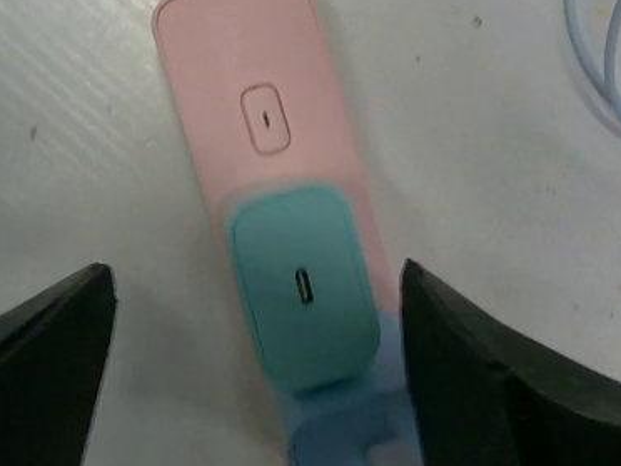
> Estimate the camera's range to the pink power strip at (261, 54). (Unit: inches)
About 7 in from the camera.
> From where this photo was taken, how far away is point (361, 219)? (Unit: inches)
Around 7 in.
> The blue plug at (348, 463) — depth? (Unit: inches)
Close to 6 in.
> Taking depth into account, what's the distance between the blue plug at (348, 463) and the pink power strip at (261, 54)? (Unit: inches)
4 in or so.
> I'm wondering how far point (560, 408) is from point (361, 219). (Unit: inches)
Best guess: 4 in.
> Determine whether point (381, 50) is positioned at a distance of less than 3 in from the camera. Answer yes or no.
no
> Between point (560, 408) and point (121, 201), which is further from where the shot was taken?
The farther one is point (121, 201).
